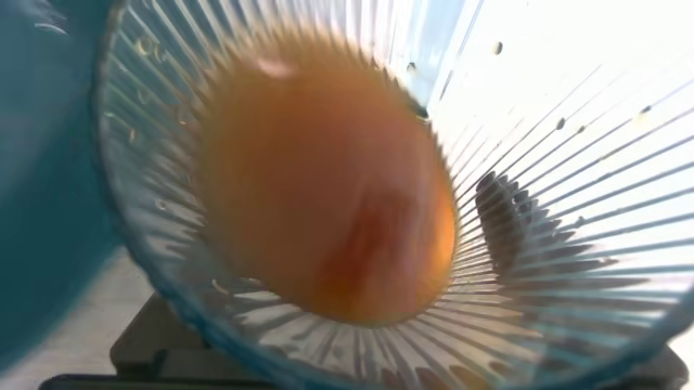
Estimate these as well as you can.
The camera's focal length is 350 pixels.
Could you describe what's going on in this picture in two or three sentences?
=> The view is a close-up of a clear, ribbed container with a rounded, blurry orange area at its centre and small droplets on its sides. Bright light comes through on the right, while a blurry teal shape fills the left edge. Dark parts, possibly of a gripper, show along the bottom.
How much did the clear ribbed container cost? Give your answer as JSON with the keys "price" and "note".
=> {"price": null, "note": "The photo doesn't show what the container cost, so I can't tell."}
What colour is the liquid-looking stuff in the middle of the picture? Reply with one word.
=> Orange
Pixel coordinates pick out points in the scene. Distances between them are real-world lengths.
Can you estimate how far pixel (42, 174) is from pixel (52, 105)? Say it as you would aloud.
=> four centimetres
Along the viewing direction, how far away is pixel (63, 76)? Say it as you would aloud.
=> eighteen centimetres
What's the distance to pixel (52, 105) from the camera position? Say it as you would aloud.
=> eighteen centimetres
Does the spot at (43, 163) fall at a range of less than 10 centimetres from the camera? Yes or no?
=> no
